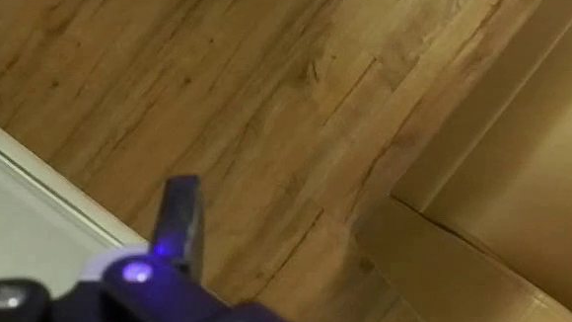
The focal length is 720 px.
Along the camera's viewing axis, the spot at pixel 283,19 is 4 ft out.
Depth-wise, of the spot at pixel 397,39 and the spot at pixel 549,209, the nearer is the spot at pixel 549,209.
The camera sees the spot at pixel 412,265 at a depth of 3 ft.
The camera is separated from the spot at pixel 361,201 by 5 ft.
Between the spot at pixel 464,280 and the spot at pixel 258,8, the greater distance from the camera belongs to the spot at pixel 258,8.
Measured in 3D, the distance from the spot at pixel 397,39 to the spot at pixel 412,265 is 2 ft.
